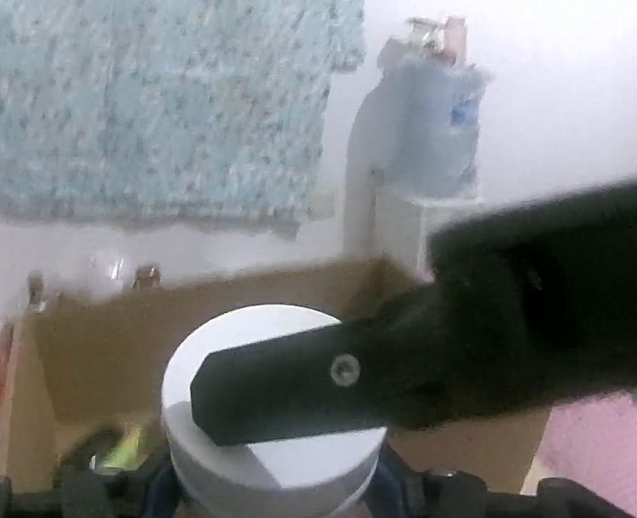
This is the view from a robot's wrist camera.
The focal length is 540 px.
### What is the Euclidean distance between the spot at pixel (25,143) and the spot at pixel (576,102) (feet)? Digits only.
6.5

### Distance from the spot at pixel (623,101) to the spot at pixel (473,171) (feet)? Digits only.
3.8

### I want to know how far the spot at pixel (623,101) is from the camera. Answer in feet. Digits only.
6.8

